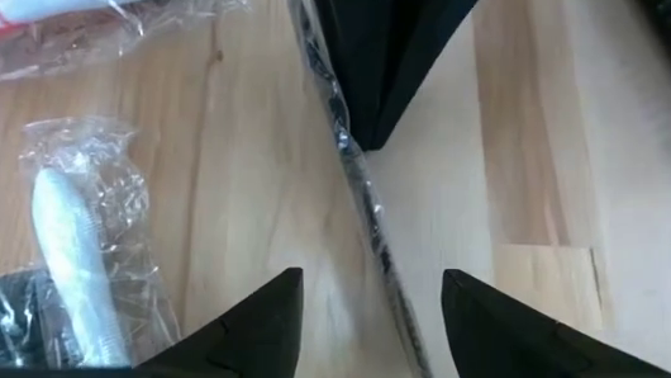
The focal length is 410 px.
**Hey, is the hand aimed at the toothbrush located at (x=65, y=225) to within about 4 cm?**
No

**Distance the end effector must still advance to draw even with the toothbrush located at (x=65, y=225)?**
0.010 m

